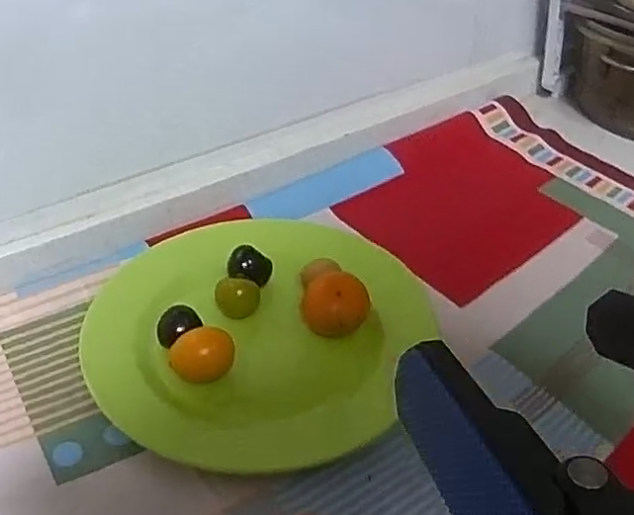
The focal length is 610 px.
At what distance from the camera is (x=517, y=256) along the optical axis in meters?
0.459

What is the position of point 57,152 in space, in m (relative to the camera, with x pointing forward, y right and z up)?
(0.383, -0.176, 0.071)

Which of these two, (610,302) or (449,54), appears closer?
(610,302)

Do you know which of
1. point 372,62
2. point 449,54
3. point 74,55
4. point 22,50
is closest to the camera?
point 22,50

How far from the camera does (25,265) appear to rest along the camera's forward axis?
0.391 metres

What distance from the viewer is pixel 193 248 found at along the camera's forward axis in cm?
43.4

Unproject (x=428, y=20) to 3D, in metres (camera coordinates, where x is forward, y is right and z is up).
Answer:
(0.550, 0.117, 0.220)

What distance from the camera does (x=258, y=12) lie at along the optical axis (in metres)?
0.428

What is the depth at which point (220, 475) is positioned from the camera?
30.5 cm

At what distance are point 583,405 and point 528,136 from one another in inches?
13.51

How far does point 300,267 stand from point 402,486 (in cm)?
18.1

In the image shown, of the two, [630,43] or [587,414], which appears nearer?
[587,414]

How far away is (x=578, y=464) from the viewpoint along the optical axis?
0.268 ft

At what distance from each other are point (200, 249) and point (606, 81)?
48.3cm

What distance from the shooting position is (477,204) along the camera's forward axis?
515 millimetres

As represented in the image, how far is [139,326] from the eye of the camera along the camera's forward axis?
373mm

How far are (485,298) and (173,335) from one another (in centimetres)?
21.6

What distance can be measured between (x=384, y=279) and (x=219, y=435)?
0.158 meters

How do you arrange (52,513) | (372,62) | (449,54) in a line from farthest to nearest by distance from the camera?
(449,54), (372,62), (52,513)

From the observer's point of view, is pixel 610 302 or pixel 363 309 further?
pixel 363 309

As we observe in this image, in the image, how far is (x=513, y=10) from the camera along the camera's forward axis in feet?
2.084

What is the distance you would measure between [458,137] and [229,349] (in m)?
0.350

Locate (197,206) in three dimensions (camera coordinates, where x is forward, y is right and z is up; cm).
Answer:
(46.2, -9.2, 4.0)
